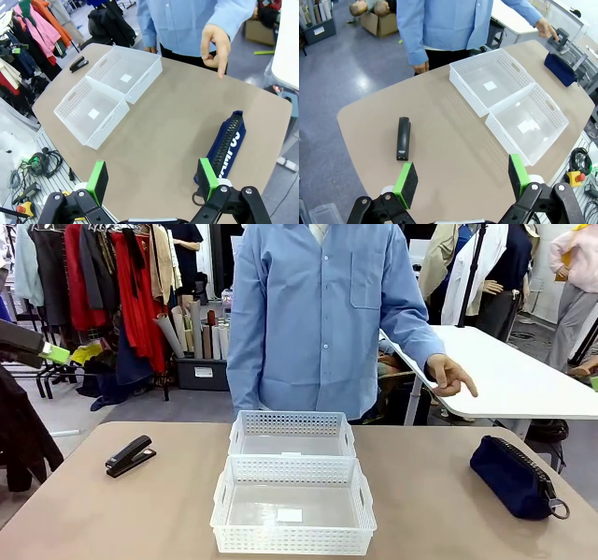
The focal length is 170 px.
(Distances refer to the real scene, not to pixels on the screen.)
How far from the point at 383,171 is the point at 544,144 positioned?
537 mm

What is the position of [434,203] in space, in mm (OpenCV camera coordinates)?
(-39, 238, 410)

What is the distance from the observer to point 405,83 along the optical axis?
0.59m

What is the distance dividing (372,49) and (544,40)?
10.657ft

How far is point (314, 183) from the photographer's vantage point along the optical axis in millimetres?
1030

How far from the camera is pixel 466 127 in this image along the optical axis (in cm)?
54.4

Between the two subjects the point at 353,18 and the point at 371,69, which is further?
the point at 353,18

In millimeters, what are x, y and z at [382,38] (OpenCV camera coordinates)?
(-914, -1036, 2035)

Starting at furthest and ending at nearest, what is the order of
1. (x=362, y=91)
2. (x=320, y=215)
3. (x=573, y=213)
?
1. (x=362, y=91)
2. (x=320, y=215)
3. (x=573, y=213)

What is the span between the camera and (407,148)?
43.8cm

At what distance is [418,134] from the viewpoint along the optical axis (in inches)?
19.74

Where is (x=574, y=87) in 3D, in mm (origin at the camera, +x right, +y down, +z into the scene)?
(750, -166, 808)

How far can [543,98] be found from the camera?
60.8 centimetres

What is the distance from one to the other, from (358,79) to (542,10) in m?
4.08

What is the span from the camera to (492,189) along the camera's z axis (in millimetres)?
455

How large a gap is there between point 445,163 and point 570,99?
729 millimetres

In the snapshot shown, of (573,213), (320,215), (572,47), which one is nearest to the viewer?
(573,213)

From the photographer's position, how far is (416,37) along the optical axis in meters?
0.59

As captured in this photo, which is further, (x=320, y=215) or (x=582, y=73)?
(x=582, y=73)

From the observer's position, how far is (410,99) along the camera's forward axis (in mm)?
556

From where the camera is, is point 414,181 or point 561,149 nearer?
point 414,181

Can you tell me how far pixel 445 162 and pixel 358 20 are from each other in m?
2.88

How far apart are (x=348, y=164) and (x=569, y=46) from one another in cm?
442.0
